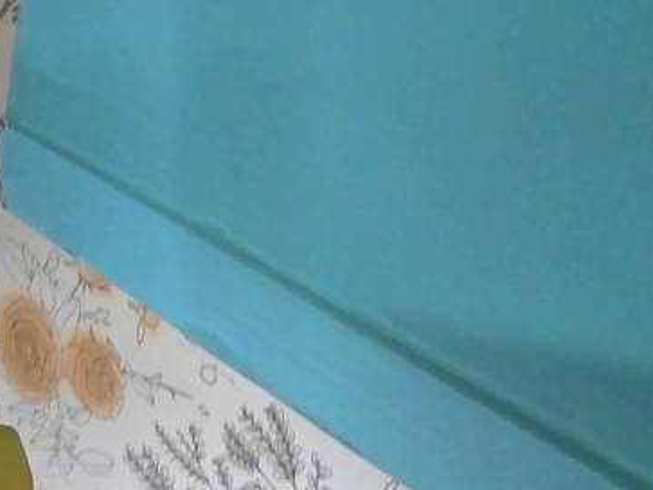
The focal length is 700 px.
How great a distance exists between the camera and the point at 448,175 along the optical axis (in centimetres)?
12.2

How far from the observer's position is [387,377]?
13.7cm

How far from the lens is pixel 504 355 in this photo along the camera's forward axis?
12.1 cm

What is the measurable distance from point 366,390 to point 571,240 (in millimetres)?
52

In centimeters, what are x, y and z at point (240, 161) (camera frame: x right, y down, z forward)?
(-1.8, -1.8, 15.2)

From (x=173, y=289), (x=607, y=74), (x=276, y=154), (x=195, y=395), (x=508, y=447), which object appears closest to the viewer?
(x=607, y=74)

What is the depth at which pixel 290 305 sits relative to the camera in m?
0.15

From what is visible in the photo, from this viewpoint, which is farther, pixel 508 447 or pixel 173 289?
pixel 173 289

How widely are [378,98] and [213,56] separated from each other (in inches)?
1.75

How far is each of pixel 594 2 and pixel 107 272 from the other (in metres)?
0.14

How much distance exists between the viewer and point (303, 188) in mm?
142

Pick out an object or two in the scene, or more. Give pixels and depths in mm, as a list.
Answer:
- paper box [508,62]: 113 mm

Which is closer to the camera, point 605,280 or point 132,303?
point 605,280

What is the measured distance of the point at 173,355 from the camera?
220 millimetres

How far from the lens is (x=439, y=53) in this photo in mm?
120

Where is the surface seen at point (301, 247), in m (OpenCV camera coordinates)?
(-0.005, 0.000, 0.145)

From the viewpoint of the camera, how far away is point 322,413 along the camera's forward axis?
14.8cm

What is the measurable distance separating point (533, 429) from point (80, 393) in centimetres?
18.0
